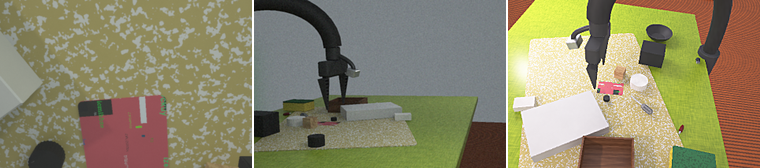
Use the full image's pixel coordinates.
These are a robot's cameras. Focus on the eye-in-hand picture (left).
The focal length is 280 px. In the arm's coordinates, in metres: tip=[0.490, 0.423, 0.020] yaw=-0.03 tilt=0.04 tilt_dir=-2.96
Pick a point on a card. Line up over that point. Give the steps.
Card: at (126, 147)
Going straight down, the gripper lands at: (115, 109)
Error right in the image ≈ 0.007 m
Error up in the image ≈ -0.027 m
Image right, in the arm's axes = (cos(yaw), sin(yaw)) = (cos(-0.03), sin(-0.03)) = (1.000, -0.030)
Image up, in the arm's axes = (-sin(yaw), cos(yaw)) = (0.030, 1.000)
Move = error right × image right + error up × image up = 0.007 × (1.000, -0.030) + (-0.027) × (0.030, 1.000) = (0.006, -0.027) m
New position = tip + move = (0.490, 0.423) + (0.006, -0.027) = (0.496, 0.396) m
Distance to move = √(0.006² + (-0.027)²) = 0.028 m
Lined up before moving (within 0.02 m)? 0.028 ≥ 0.02, so no
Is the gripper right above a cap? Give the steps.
Cap: at (47, 160)
Going straight down, the gripper lands at: (115, 109)
Error right in the image ≈ -0.042 m
Error up in the image ≈ -0.030 m
Image right, in the arm's axes = (cos(yaw), sin(yaw)) = (cos(-0.03), sin(-0.03)) = (1.000, -0.030)
Image up, in the arm's axes = (-sin(yaw), cos(yaw)) = (0.030, 1.000)
Move = error right × image right + error up × image up = -0.042 × (1.000, -0.030) + (-0.030) × (0.030, 1.000) = (-0.043, -0.029) m
New position = tip + move = (0.490, 0.423) + (-0.043, -0.029) = (0.447, 0.394) m
Distance to move = √((-0.043)² + (-0.029)²) = 0.052 m
Lined up (within 0.02 m)? 0.052 ≥ 0.02, so no
